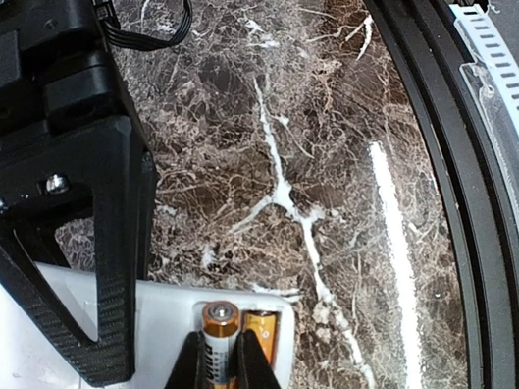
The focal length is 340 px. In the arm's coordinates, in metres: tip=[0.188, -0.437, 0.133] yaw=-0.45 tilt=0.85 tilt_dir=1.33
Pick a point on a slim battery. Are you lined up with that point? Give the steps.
Slim battery: at (221, 315)
Going straight down, the gripper lands at: (222, 344)
Offset right in the picture ≈ 0.002 m
Offset up in the picture ≈ 0.010 m
Picture right, in the arm's axes = (cos(yaw), sin(yaw)) = (cos(-0.45), sin(-0.45)) = (0.900, -0.435)
Picture up, in the arm's axes = (-sin(yaw), cos(yaw)) = (0.435, 0.900)
Move = offset right × picture right + offset up × picture up = 0.002 × (0.900, -0.435) + 0.010 × (0.435, 0.900) = (0.006, 0.008) m
Goal = tip + move = (0.188, -0.437) + (0.006, 0.008) = (0.194, -0.429) m
Distance to move = √(0.006² + 0.008²) = 0.010 m
Lined up (within 0.02 m)? 0.010 < 0.02, so yes
